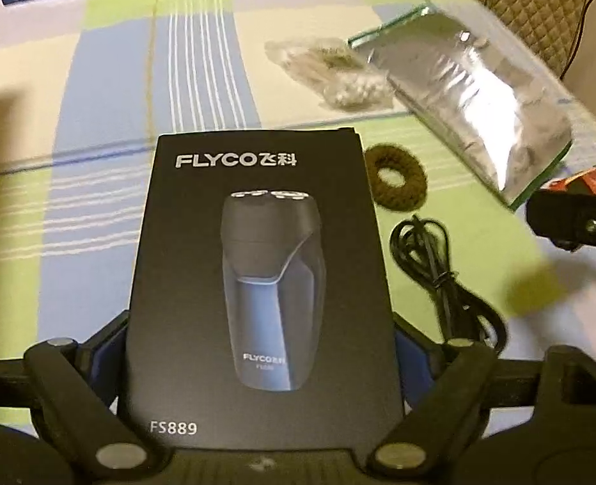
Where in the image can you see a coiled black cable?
(440, 283)

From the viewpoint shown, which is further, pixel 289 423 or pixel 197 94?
pixel 197 94

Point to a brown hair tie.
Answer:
(396, 177)

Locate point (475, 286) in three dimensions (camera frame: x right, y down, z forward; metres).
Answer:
(0.102, 0.026, 0.260)

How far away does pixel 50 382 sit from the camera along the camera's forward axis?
7.5 cm

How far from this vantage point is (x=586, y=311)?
0.830 feet

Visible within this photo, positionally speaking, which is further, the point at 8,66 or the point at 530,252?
the point at 8,66

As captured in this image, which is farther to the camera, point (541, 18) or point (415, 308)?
point (541, 18)

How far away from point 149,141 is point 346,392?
0.24 meters

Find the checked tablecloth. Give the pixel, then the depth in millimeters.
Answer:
(158, 67), 354 millimeters

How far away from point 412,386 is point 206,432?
2.12 inches

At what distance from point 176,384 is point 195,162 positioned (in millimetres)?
79

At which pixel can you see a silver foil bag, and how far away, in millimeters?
(471, 98), 312 millimeters

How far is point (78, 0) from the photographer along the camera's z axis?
41.7cm

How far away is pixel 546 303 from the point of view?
0.26 m

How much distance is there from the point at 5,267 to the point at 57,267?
3.3 centimetres

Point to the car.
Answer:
[587,183]

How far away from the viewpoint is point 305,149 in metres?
0.17

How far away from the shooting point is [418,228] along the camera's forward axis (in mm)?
262

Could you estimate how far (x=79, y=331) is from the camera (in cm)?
22.1

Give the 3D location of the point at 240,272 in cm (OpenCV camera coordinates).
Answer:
(-1.7, 0.9, 14.1)

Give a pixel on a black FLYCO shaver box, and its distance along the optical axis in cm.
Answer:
(261, 271), 14.2 cm

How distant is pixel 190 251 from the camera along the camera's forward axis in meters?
0.14
